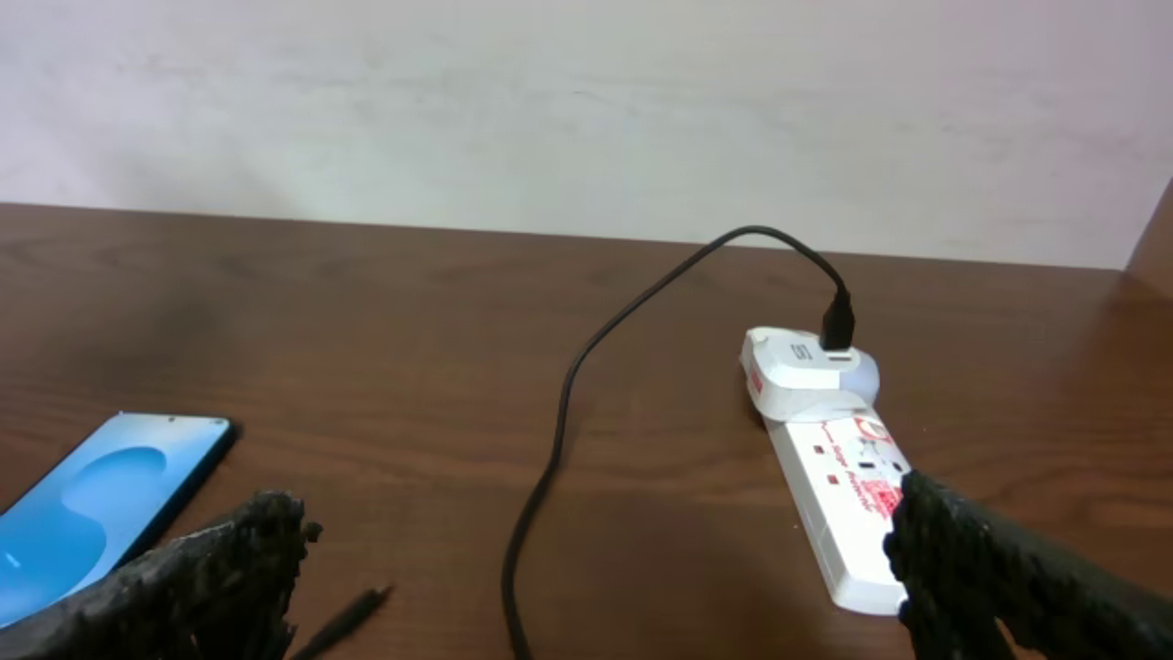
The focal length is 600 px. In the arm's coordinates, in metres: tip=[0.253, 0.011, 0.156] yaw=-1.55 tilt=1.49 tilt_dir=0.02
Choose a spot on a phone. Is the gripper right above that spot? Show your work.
Phone: pixel (96, 512)
Going straight down, the gripper lands: below the image
Gap right in the image ~ -0.224 m
Gap up in the image ~ 0.131 m
Image right, in the arm's axes = (cos(yaw), sin(yaw)) = (cos(-1.55), sin(-1.55)) = (0.021, -1.000)
Image up, in the arm's axes = (-sin(yaw), cos(yaw)) = (1.000, 0.021)
Move = gap right * image right + gap up * image up = -0.224 * (0.021, -1.000) + 0.131 * (1.000, 0.021) = (0.126, 0.227) m
New position = tip + move = (0.253, 0.011) + (0.126, 0.227) = (0.379, 0.238) m
Distance to move = sqrt(0.126**2 + 0.227**2) = 0.260 m
Lined up (within 0.02 m)? 0.260 >= 0.02, so no
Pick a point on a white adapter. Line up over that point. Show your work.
White adapter: pixel (812, 385)
Going straight down, the gripper lands: below the image
Gap right in the image ~ 0.135 m
Gap up in the image ~ 0.216 m
Image right, in the arm's axes = (cos(yaw), sin(yaw)) = (cos(-1.55), sin(-1.55)) = (0.021, -1.000)
Image up, in the arm's axes = (-sin(yaw), cos(yaw)) = (1.000, 0.021)
Move = gap right * image right + gap up * image up = 0.135 * (0.021, -1.000) + 0.216 * (1.000, 0.021) = (0.219, -0.130) m
New position = tip + move = (0.253, 0.011) + (0.219, -0.130) = (0.472, -0.119) m
Distance to move = sqrt(0.219**2 + (-0.130)**2) = 0.255 m
Lined up before moving (within 0.02 m)? 0.255 >= 0.02, so no
